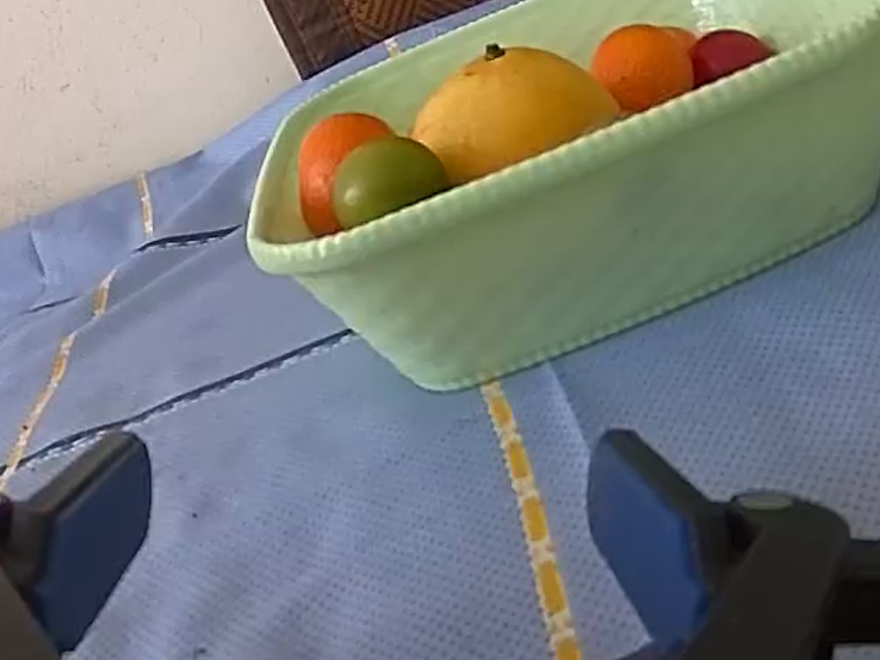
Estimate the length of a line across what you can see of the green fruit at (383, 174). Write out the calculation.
Actual size ≈ 2.6 cm
Edges: (332, 196), (434, 154)
Size in the image = sqrt((434 - 332)^2 + (196 - 154)^2) = 110 px
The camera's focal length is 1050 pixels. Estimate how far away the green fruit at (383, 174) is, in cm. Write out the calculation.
Depth = focal length * actual size / size in the image = 1050 * 2.6 / 110 = 24.8 cm
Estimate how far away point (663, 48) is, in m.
0.30
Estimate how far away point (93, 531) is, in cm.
9.9
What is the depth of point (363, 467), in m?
0.24
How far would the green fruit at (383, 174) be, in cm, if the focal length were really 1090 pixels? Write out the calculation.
Depth = focal length * actual size / size in the image = 1090 * 2.6 / 110 = 25.8 cm
